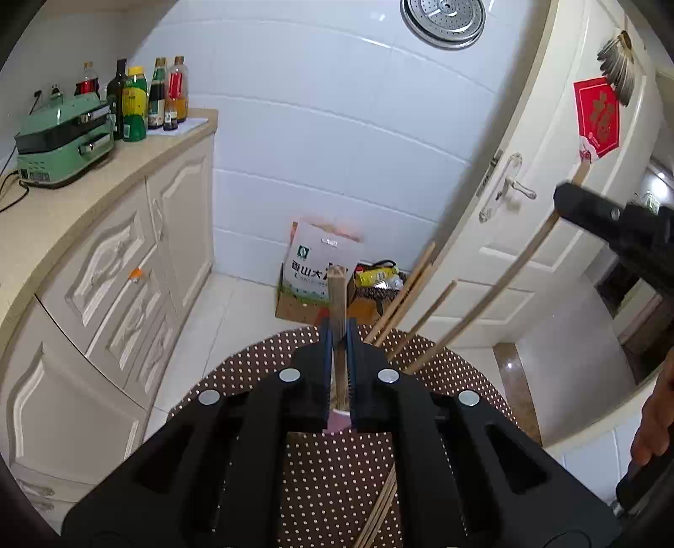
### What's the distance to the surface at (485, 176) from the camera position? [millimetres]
The surface at (485, 176) sits about 658 millimetres away.

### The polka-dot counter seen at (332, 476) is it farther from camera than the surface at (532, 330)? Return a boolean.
False

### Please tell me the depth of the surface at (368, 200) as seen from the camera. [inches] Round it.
Its depth is about 38 inches.

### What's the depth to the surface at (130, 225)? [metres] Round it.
About 0.47 metres.

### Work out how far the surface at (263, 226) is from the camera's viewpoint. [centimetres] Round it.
Around 106 centimetres.

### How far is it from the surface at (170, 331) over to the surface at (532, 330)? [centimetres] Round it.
roughly 201 centimetres

